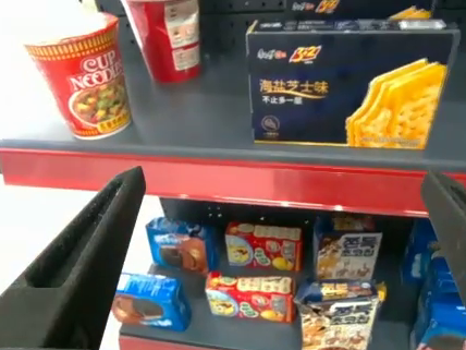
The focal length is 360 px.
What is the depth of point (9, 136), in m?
0.393
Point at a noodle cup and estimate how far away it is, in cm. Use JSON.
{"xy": [78, 71], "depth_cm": 33.0}
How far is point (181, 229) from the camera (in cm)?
69.6
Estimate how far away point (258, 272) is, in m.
0.718
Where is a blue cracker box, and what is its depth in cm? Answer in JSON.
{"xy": [347, 82], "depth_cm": 30.2}
